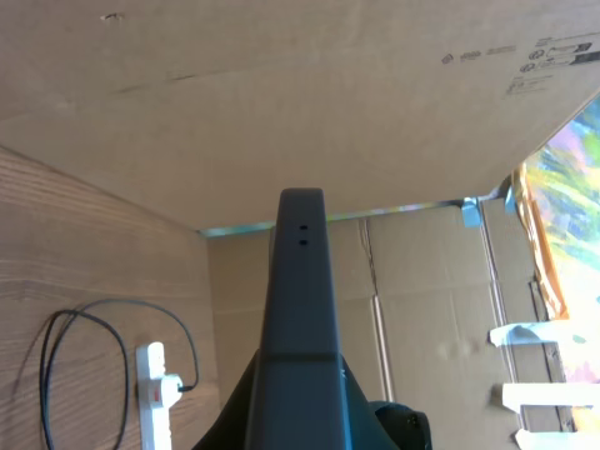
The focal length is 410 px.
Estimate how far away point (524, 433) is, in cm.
95.8
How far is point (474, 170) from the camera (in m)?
0.83
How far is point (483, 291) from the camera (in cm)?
102.4
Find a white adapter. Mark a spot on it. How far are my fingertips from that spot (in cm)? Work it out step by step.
Where the fingertips would meet: at (301, 369), depth ≈ 9.5 cm
White adapter: at (159, 385), depth ≈ 67.2 cm
Forward = object depth - fingertip depth = 67.2 - 9.5 = 57.7 cm
Right of the fingertips ≈ -24.3 cm
Down from the fingertips ≈ 23.2 cm
Total distance = √(forward² + right² + down²) = √(57.7² + (-24.3)² + 23.2²) = 66.8 cm
